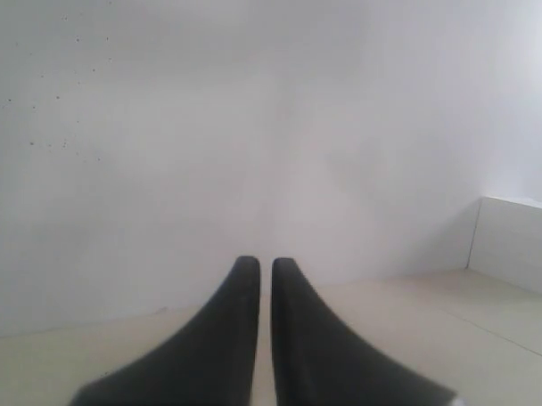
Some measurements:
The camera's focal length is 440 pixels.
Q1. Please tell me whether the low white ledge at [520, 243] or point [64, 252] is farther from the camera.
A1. low white ledge at [520, 243]

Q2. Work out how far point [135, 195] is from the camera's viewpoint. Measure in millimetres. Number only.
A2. 580

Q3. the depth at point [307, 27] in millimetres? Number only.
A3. 632

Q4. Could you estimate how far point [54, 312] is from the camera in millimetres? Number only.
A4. 573

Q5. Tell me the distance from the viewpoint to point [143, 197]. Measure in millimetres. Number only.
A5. 587

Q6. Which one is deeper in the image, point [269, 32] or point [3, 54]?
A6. point [269, 32]

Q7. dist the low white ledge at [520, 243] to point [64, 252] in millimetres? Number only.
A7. 849

